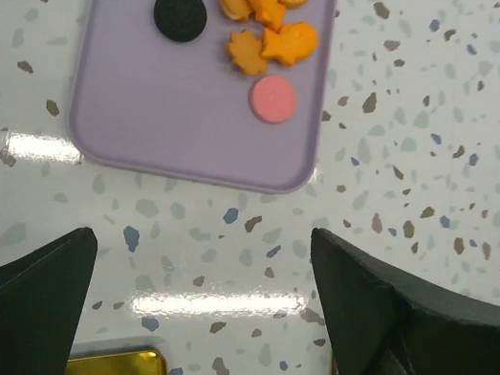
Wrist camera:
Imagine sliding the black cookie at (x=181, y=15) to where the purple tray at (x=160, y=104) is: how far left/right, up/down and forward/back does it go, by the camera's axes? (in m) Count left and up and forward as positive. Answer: [0.018, -0.076, 0.001]
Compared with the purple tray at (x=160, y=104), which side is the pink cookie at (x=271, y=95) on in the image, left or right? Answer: right
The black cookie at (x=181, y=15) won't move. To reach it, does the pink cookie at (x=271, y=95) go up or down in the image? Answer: up
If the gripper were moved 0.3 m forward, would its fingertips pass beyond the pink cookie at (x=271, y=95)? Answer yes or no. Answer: yes
